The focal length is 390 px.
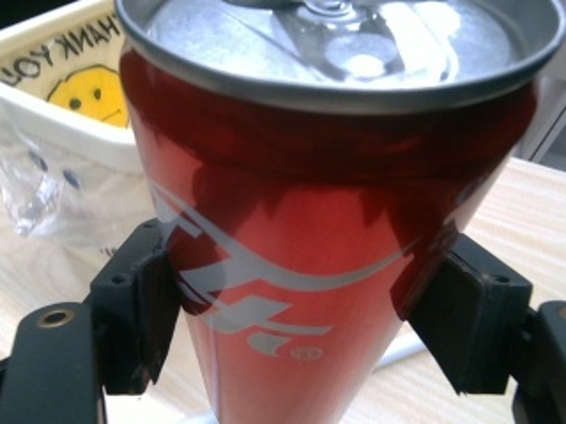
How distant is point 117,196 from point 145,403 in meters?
0.127

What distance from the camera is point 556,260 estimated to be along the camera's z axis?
32.8cm

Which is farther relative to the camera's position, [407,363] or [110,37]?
[110,37]

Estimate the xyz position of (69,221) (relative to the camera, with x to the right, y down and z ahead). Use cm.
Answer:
(-11.3, 0.5, 19.5)

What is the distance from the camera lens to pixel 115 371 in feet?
0.228

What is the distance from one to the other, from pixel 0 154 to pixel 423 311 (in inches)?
8.97

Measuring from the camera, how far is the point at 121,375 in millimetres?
70

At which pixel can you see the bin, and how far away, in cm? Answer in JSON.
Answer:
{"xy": [46, 133], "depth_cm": 16.9}

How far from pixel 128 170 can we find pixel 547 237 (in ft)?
1.145

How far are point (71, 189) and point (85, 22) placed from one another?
14.2cm

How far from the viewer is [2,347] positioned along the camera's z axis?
9.13 inches

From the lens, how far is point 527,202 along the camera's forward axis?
378 mm

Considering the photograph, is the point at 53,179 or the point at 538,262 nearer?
the point at 53,179

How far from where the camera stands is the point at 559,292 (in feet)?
1.000

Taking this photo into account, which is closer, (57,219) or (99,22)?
(57,219)

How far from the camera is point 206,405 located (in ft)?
0.722

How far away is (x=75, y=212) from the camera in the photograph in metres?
0.194

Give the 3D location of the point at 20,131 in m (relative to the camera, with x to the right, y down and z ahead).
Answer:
(-0.132, -0.040, 0.182)

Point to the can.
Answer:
[305, 230]
